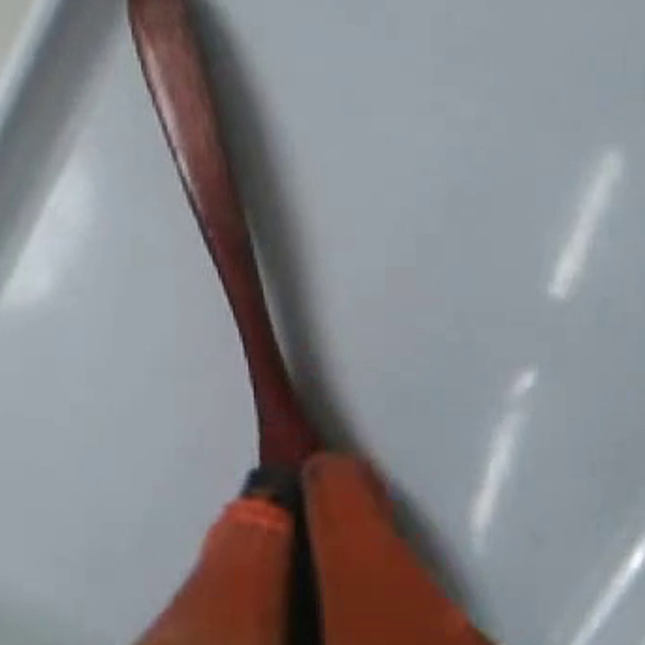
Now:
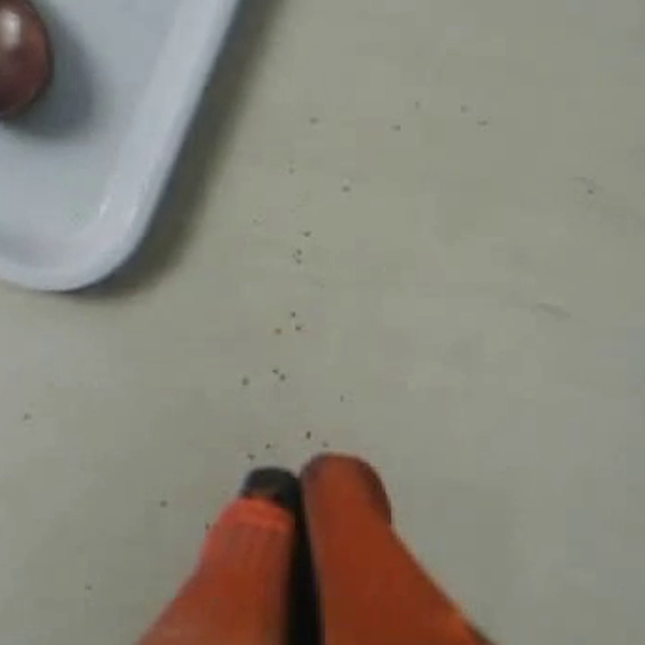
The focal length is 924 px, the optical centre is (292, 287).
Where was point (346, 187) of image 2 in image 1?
out of view
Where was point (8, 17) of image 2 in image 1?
hidden
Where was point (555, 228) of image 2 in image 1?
out of view
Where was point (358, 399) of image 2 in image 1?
out of view
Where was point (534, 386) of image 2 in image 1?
out of view
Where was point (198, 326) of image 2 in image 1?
out of view
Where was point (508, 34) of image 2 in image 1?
out of view
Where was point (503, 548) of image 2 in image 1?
out of view
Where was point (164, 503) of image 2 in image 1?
out of view
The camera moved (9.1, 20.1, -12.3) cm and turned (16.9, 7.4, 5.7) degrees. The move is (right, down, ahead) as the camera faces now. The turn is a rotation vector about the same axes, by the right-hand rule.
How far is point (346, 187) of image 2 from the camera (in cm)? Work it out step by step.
Match in image 1: out of view, so can't triangulate
Depth by eye ≈ 29.9 cm
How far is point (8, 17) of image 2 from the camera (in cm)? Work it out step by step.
Match in image 1: hidden, so can't triangulate
Depth by eye ≈ 30.3 cm
